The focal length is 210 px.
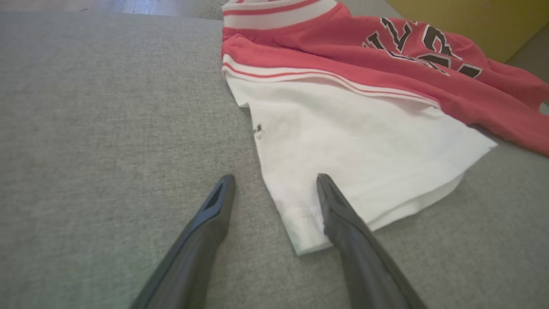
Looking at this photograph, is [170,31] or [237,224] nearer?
[237,224]

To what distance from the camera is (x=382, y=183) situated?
114mm

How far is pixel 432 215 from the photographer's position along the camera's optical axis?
11.9 centimetres

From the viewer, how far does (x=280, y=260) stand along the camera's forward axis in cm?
8.6

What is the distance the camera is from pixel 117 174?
8.9cm

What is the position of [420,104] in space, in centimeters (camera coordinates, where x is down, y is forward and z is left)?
(-4.4, 15.1, -10.7)

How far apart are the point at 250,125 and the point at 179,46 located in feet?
0.310

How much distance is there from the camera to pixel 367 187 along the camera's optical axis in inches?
4.39

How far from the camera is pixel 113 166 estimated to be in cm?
9.0

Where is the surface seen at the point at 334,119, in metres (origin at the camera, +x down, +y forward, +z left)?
(-0.028, 0.134, -0.039)

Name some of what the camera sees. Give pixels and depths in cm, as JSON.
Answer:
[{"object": "white hem", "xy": [300, 223], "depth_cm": 9.0}]

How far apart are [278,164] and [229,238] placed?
4.4cm

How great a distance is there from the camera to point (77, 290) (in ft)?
0.213

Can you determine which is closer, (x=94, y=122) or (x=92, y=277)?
(x=92, y=277)

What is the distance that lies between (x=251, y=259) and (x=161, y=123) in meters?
0.082

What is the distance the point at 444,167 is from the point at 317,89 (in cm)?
9.1

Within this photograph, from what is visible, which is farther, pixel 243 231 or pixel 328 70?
pixel 328 70

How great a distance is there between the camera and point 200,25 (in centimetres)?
17.9
